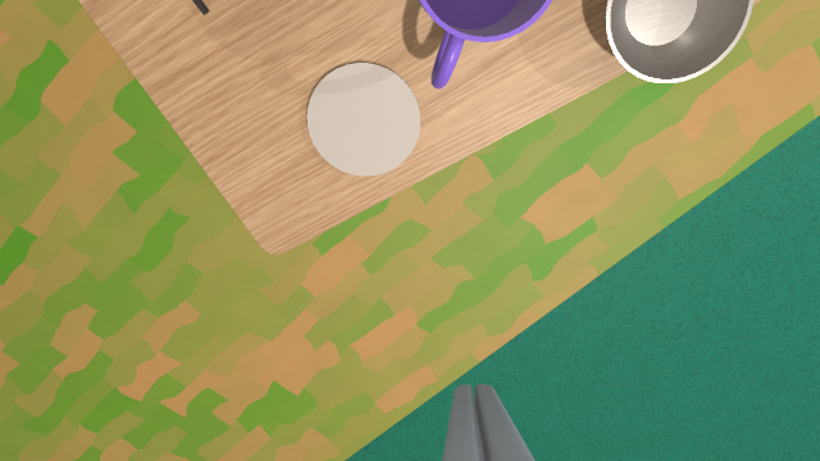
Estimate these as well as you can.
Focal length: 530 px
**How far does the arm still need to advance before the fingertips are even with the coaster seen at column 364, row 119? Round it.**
13 inches

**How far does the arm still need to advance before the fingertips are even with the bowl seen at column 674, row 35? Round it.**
13 inches

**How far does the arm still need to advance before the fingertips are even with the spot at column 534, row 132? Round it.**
13 inches

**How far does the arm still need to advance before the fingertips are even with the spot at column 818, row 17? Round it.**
13 inches

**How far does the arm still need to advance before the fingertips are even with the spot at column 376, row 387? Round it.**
14 inches

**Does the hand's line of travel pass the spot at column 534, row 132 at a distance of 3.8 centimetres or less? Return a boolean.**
false

